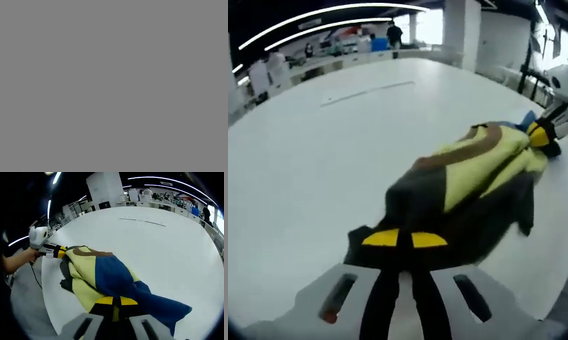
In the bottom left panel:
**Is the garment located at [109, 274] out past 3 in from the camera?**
yes

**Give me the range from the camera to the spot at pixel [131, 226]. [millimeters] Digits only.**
309

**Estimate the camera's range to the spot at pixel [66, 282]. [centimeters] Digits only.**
16.1

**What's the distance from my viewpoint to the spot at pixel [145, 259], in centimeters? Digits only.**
17.1

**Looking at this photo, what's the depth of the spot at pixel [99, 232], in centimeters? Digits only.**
33.5

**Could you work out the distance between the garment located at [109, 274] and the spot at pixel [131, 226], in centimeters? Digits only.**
27.4

